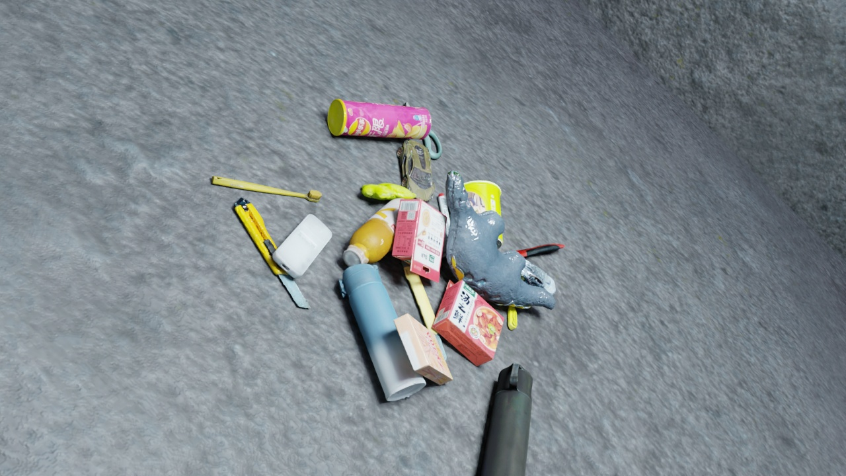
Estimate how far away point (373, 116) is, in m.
1.210
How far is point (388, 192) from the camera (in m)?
1.141
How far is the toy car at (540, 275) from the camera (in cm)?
127.6
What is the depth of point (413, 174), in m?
1.239
